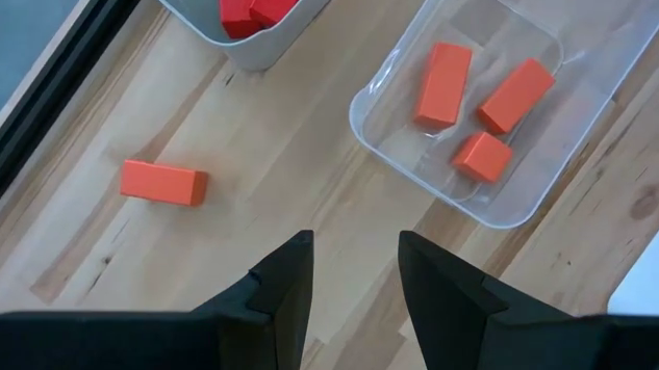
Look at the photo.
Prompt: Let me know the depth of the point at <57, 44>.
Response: Approximately 11 inches

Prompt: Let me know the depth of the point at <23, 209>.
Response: Approximately 12 inches

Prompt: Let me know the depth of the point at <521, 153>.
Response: Approximately 12 inches

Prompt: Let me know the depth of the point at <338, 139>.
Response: Approximately 12 inches

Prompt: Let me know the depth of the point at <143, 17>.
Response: Approximately 12 inches

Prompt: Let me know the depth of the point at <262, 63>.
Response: Approximately 11 inches

